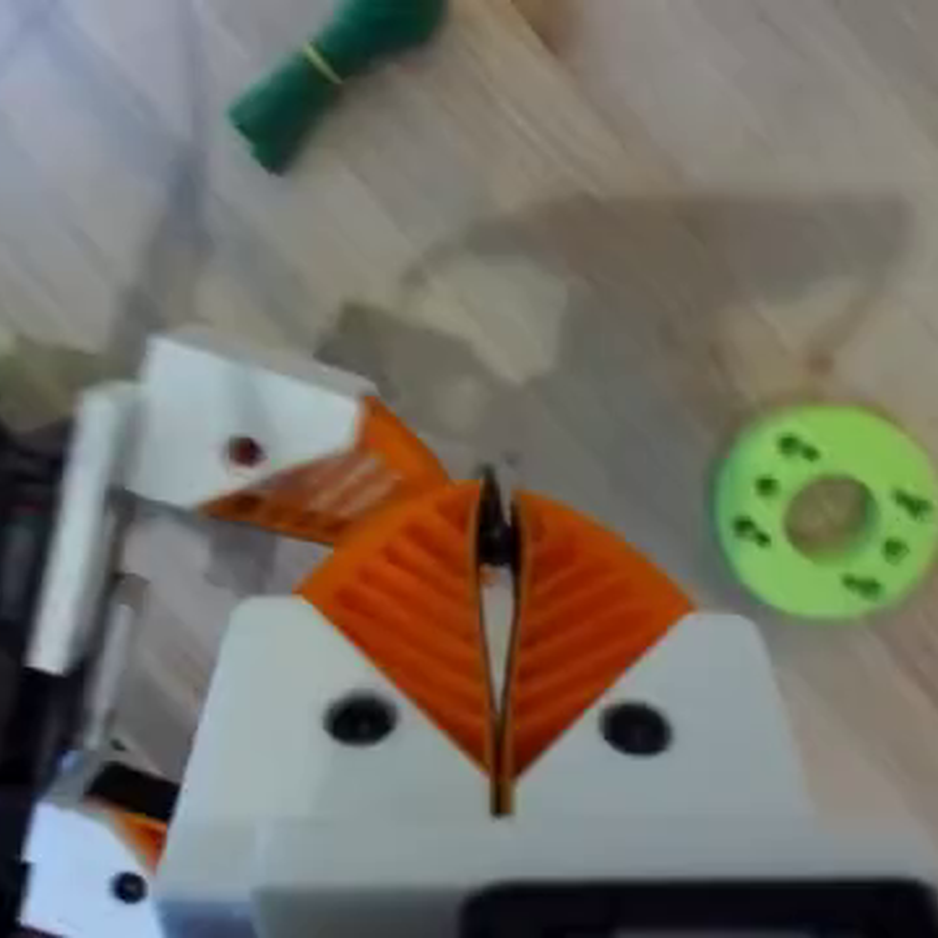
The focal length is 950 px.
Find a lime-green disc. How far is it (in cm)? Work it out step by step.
Pixel: (814, 444)
Opposite edges: (829, 407), (829, 618)
Size in the image = 618 - 407 = 211 px
Real size ≈ 9.1 cm
Distance = focal length · real size / size in the image = 950 · 9.1 / 211 = 41.0 cm
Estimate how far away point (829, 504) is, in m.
0.407
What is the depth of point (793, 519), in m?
0.409
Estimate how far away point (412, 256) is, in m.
0.402
